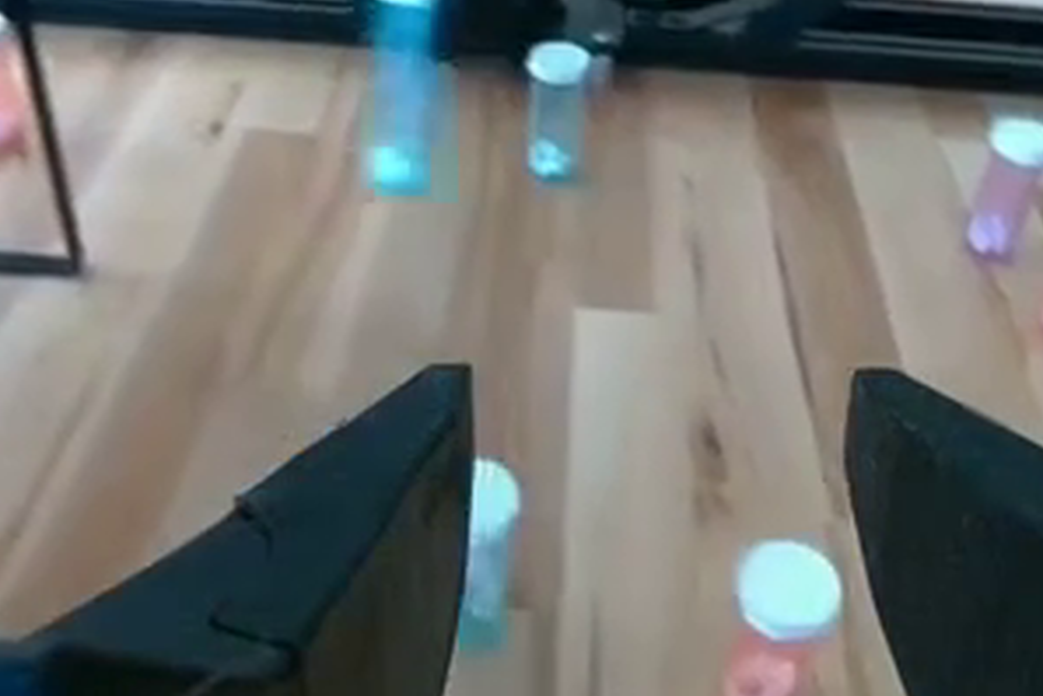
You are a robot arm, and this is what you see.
Query: If a robot asked for the leftmost of the white cap near x=785, y=582 and the pink bottle near x=1027, y=145 picked the white cap near x=785, y=582, did it make a mistake?
A) yes
B) no
Result: B
Query: In a camera coordinate system whose z axis points into the scene, would the white cap near x=785, y=582 sit at a lower z than the pink bottle near x=1027, y=145?
A) yes
B) no
Result: A
Query: The pink bottle near x=1027, y=145 would end up on which side, right or left, if the picture were turned through 360°?
A) left
B) right
Result: B
Query: Considering only the pink bottle near x=1027, y=145 and the white cap near x=785, y=582, is the white cap near x=785, y=582 in the foreground or the background?
A) the foreground
B) the background
Result: A
Query: With a gradient filter shading the upper part of the frame, which of the white cap near x=785, y=582 or the pink bottle near x=1027, y=145 receives heavier shading?
A) the white cap
B) the pink bottle
Result: B
